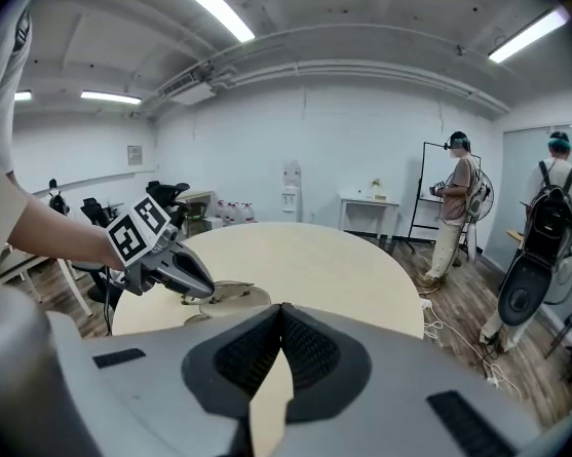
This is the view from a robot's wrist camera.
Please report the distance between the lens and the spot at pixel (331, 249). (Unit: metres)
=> 0.67 metres
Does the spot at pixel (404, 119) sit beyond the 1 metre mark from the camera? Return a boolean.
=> true
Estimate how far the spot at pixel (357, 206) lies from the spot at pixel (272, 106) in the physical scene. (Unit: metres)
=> 2.35 metres
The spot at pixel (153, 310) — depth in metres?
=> 0.31 metres
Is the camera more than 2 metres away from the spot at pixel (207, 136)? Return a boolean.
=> true
